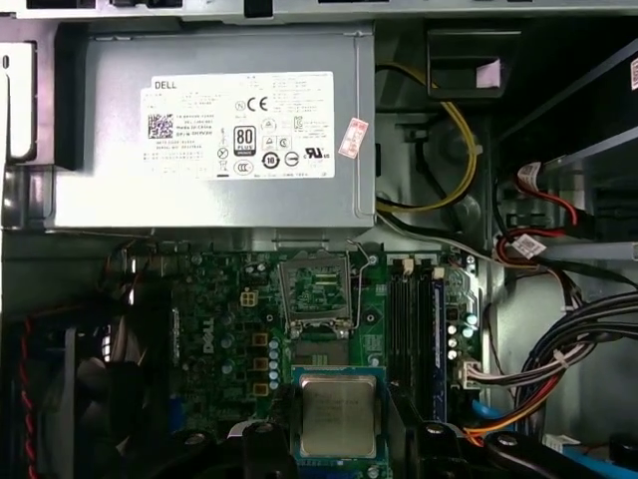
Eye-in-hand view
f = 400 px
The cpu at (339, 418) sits 15.4 cm from the camera.
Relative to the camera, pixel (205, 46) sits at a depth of 15.7 cm.
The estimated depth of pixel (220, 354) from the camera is 29.5 cm.
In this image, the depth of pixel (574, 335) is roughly 23.1 cm.
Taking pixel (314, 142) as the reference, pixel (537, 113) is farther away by 8.6 cm.
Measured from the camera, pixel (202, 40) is 15.7 cm away.
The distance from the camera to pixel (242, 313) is 29.6 cm.
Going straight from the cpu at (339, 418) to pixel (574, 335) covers 16.3 cm.
